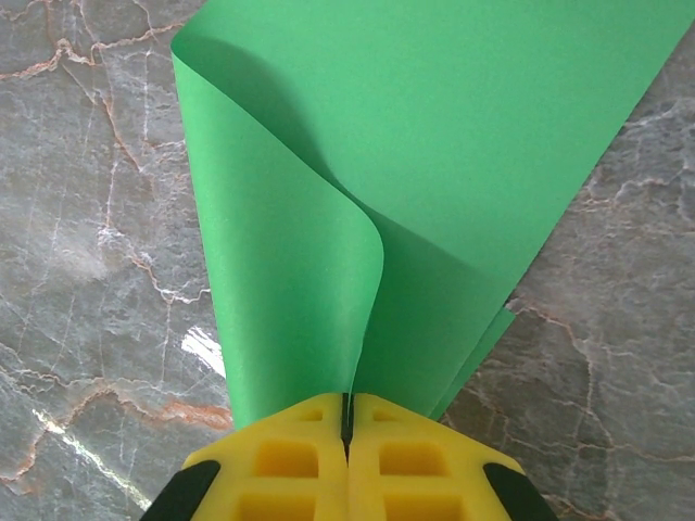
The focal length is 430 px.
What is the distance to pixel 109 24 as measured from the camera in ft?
0.371

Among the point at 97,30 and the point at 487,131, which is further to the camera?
the point at 97,30

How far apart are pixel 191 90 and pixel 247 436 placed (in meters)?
0.077

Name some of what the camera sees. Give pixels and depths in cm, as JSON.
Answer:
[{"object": "green paper", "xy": [434, 163], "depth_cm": 8.7}]

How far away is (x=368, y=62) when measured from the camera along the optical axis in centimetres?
9.1

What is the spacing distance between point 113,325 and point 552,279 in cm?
10.9

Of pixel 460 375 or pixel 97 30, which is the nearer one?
pixel 460 375

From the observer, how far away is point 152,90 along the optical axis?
0.109m

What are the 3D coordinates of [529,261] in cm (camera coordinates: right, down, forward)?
(3.5, 0.1, 8.4)

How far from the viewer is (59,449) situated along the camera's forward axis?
0.389ft

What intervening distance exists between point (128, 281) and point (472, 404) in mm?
91

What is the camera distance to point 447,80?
0.283ft

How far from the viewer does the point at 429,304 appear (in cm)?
8.8

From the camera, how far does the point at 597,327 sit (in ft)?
0.270

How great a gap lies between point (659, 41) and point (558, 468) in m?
0.084

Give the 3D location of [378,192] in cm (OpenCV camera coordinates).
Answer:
(0.6, -1.4, 9.0)

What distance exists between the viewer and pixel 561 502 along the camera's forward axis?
84 millimetres
